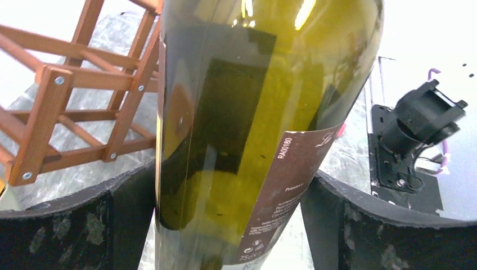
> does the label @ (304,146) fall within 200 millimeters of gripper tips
Yes
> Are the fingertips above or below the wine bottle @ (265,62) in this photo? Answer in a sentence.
The fingertips appear below the wine bottle @ (265,62) in the photo.
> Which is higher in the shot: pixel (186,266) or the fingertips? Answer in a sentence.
The fingertips are higher in the shot.
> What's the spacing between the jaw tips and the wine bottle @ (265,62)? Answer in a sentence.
The gap is 94 millimeters.
